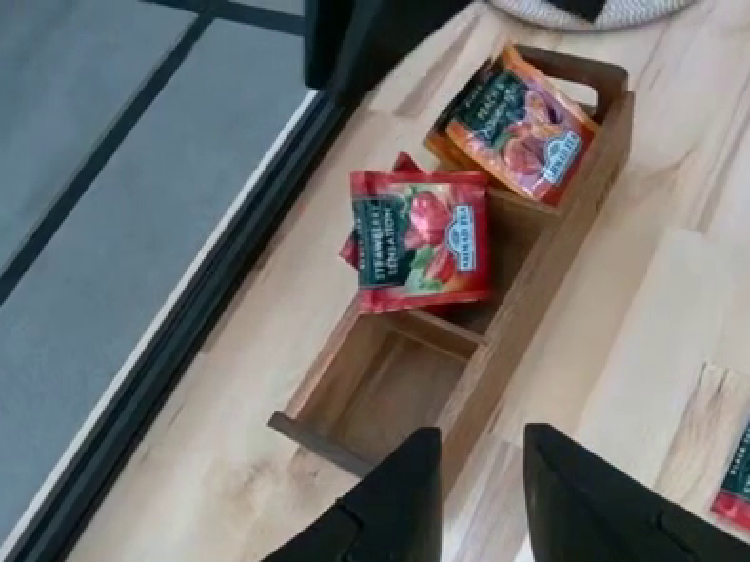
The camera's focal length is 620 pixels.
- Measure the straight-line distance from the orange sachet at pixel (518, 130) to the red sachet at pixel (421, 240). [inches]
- About 3.1 inches.
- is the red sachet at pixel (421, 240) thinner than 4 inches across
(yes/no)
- Yes.
